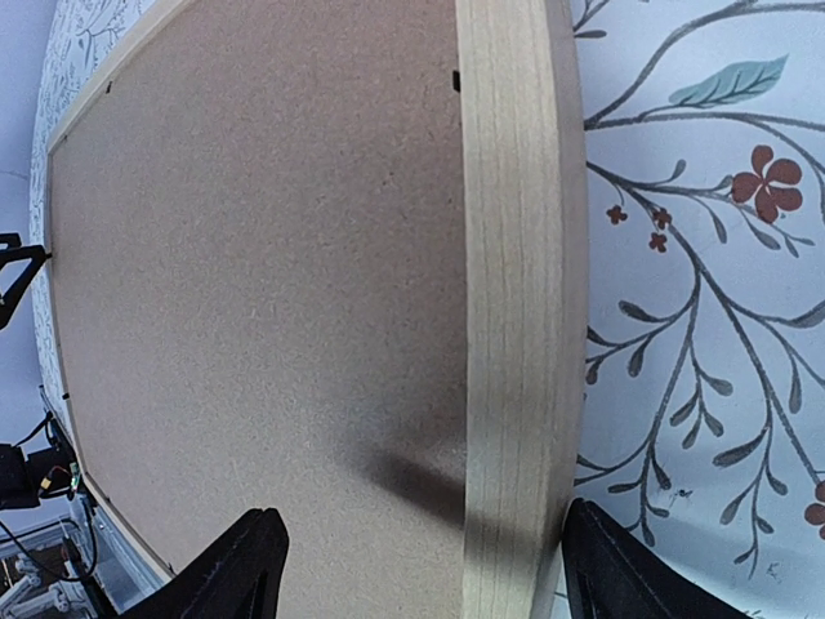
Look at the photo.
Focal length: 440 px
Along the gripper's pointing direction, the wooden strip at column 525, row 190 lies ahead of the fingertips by 19 mm.
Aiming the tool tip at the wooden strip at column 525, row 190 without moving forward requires 20 mm to the right and 73 mm up.
